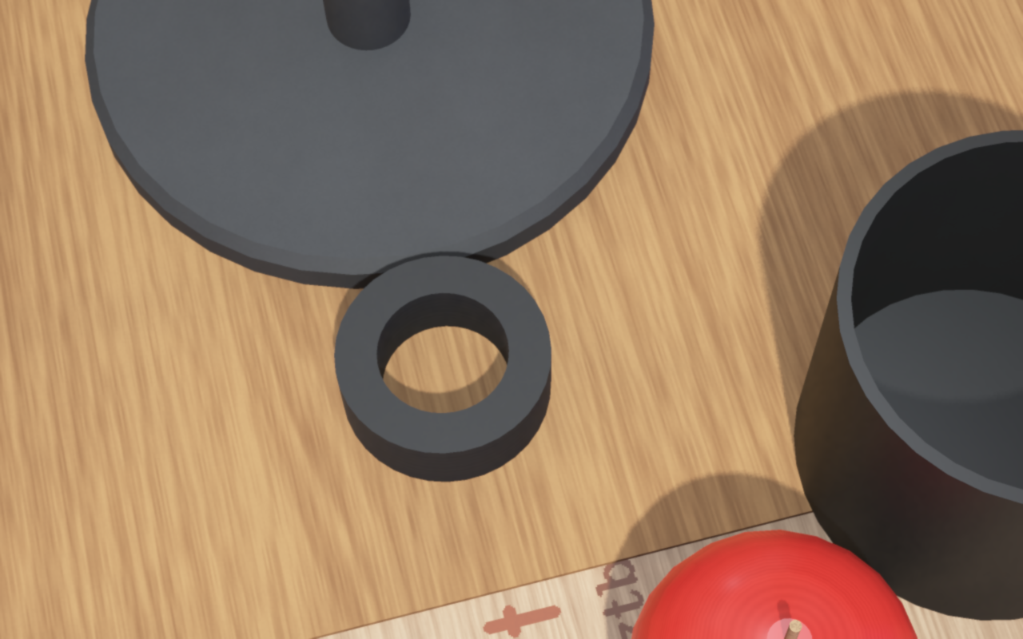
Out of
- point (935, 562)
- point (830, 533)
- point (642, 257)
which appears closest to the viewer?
point (935, 562)

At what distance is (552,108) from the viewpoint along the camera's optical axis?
0.49m

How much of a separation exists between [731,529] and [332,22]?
0.551 feet

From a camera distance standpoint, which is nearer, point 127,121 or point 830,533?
point 830,533

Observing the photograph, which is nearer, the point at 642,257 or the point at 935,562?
the point at 935,562

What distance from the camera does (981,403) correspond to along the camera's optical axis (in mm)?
465

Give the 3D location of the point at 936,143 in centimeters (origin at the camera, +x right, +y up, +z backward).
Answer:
(11.3, 4.7, -50.2)

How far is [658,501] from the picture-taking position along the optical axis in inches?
18.09

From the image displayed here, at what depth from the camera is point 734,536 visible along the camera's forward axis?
41.2 cm

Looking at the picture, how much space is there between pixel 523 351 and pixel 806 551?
92 millimetres

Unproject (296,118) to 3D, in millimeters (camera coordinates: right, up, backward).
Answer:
(-56, 52, -492)

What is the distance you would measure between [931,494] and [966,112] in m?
0.15

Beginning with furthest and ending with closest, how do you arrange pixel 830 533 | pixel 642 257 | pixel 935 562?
pixel 642 257
pixel 830 533
pixel 935 562

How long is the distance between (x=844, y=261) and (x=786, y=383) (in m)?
0.08

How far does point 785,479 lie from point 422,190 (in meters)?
0.12

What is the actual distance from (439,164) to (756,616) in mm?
156

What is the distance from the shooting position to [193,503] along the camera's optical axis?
461 mm

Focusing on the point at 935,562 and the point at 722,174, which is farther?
the point at 722,174

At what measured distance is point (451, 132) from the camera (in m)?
0.49

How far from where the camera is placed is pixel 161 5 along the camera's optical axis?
1.668 feet

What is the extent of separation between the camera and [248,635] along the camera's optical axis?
1.464 ft

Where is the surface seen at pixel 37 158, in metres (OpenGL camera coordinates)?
(-0.126, 0.043, -0.504)

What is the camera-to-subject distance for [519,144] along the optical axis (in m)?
0.49
